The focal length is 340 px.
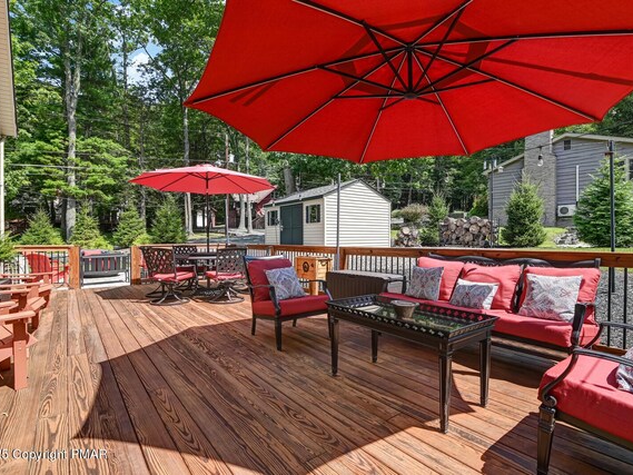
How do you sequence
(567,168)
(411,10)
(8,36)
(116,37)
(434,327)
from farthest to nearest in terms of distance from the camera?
(116,37) > (567,168) > (8,36) > (434,327) > (411,10)

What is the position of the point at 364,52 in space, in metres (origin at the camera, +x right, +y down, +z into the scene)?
(0.34, -1.29, 2.38)

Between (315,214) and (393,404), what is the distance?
41.2 feet

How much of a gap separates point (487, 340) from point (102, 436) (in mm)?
2606

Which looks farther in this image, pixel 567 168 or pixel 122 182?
pixel 122 182

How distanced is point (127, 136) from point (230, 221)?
12412mm

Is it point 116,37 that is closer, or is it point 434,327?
point 434,327

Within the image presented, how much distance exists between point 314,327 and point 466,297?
2.03 meters

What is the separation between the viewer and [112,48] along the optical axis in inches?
738

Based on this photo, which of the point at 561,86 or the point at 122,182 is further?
the point at 122,182

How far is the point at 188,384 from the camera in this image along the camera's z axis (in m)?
2.85

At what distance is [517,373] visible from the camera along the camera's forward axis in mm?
2996

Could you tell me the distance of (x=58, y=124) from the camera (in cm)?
1686

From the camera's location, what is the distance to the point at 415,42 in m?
2.17

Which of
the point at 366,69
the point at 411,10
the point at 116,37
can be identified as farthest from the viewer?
the point at 116,37

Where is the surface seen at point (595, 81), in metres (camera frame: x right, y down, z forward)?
(2.01, -1.12, 2.41)

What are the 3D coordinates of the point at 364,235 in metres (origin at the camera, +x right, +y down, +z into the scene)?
(2.16, -0.10, 15.27)

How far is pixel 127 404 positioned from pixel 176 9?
20.7 meters

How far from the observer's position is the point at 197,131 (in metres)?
23.9

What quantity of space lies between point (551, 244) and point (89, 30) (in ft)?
74.5

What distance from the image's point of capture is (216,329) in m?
4.44

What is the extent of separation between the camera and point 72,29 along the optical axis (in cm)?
1653

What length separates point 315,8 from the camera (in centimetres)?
181
